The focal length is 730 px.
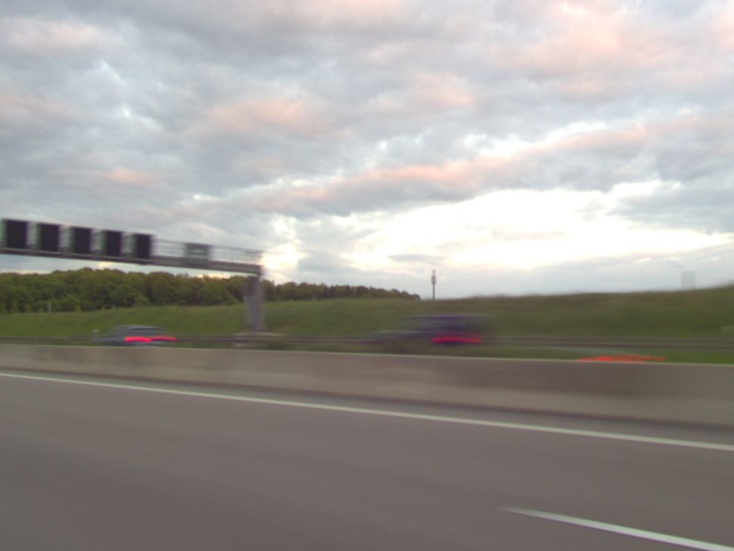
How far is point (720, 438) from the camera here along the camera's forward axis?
8324 millimetres

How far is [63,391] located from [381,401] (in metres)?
8.29

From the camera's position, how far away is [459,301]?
44.3 m

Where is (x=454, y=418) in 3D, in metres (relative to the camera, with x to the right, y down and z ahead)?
(1.31, 2.08, 10.79)

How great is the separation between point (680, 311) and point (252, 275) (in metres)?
29.0

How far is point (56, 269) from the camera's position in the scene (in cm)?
4234

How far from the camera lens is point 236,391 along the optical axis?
15.9 meters

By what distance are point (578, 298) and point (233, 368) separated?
26.1 m

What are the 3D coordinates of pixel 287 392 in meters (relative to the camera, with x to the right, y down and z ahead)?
(-1.61, 2.33, 14.99)

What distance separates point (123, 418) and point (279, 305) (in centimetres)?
4659

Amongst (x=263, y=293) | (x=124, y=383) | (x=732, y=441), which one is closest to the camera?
(x=732, y=441)

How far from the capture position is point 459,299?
145 ft

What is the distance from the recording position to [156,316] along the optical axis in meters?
67.5

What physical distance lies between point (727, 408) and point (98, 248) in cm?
4007

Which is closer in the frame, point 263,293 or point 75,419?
point 75,419

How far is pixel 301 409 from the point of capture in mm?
12311

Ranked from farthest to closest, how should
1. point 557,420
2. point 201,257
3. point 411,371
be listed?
point 201,257 → point 411,371 → point 557,420

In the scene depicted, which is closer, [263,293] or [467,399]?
[467,399]

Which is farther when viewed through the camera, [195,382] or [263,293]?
[263,293]

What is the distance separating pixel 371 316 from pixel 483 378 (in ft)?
117

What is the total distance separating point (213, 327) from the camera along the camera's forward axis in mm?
58695

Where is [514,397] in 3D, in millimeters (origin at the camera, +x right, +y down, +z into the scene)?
(2312, 1851, 11201)

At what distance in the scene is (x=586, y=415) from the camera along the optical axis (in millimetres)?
10216
